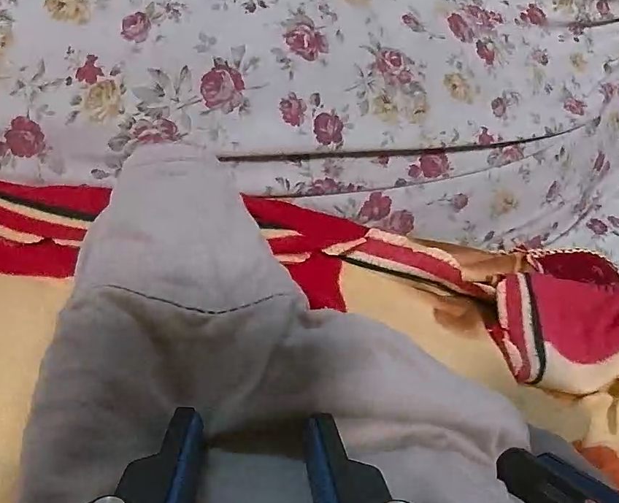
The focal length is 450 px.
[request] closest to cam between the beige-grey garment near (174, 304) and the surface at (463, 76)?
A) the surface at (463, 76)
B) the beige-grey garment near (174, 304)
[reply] B)
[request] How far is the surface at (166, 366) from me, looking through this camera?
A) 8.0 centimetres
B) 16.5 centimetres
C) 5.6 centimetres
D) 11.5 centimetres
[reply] D)
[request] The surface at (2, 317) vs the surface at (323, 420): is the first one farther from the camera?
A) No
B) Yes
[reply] B)
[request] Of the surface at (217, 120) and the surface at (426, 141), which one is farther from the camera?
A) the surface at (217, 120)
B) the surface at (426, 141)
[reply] B)
